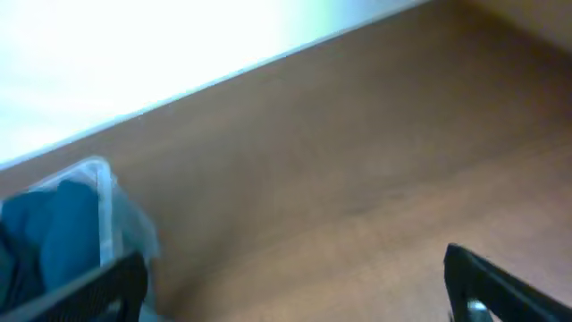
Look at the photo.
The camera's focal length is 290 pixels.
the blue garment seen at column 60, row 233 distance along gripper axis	15.1 centimeters
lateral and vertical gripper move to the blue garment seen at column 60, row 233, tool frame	left by 21.8 centimeters, down by 11.0 centimeters
